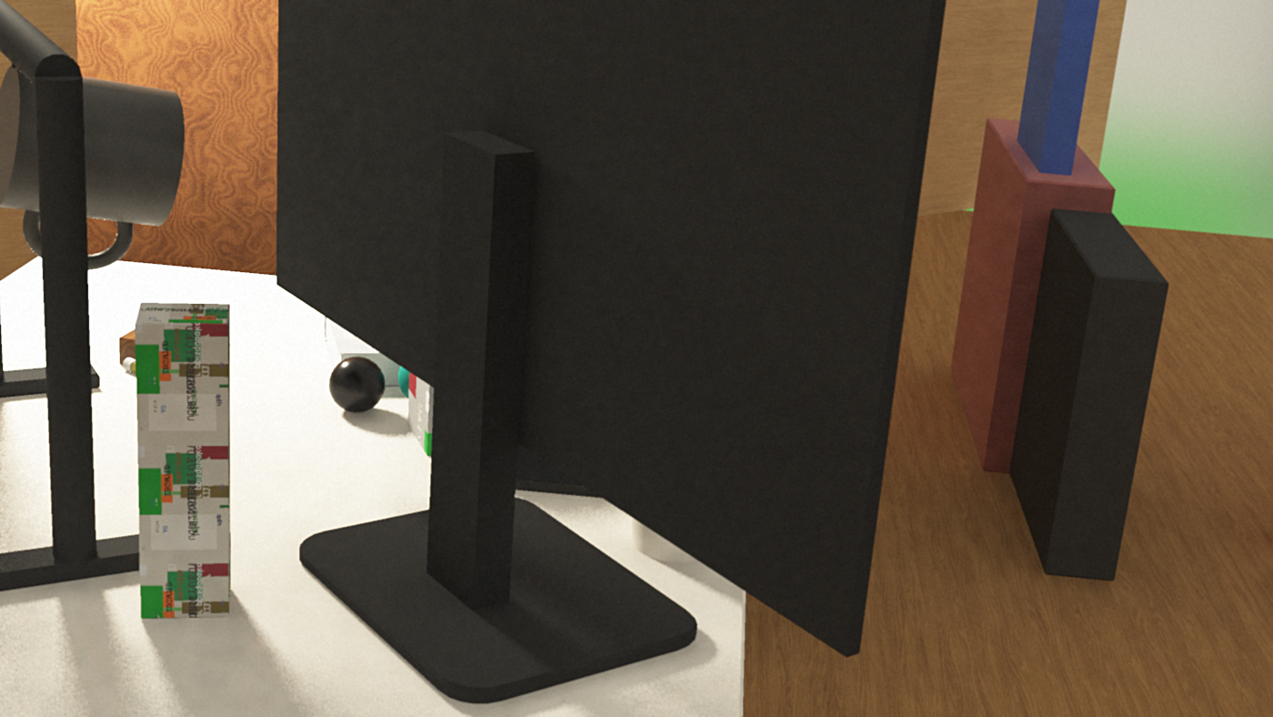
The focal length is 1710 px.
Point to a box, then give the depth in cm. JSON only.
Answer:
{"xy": [184, 459], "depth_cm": 94.8}

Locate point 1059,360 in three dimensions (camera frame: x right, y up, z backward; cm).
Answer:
(77.2, -0.4, -311.9)

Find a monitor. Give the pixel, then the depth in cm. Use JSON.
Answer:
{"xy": [610, 300], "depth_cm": 88.3}

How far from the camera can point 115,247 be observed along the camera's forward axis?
110.8 cm

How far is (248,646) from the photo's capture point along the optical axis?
0.956 metres

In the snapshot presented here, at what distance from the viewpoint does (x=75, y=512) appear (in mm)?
1001

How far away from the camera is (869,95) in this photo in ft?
2.324

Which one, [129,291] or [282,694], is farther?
[129,291]

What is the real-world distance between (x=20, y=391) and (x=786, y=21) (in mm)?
770

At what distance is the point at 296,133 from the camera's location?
45.91 inches

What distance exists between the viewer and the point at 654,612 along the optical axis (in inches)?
39.73

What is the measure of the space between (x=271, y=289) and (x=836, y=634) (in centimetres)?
93.2

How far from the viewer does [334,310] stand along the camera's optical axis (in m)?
1.155

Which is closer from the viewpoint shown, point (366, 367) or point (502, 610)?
point (502, 610)

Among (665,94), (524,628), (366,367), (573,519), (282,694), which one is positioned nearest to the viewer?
(665,94)

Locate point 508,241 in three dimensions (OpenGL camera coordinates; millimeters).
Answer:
(-69, 63, -929)

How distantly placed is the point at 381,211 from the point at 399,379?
0.262 metres

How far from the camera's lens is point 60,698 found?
0.890 metres

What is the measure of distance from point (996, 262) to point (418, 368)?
2702mm
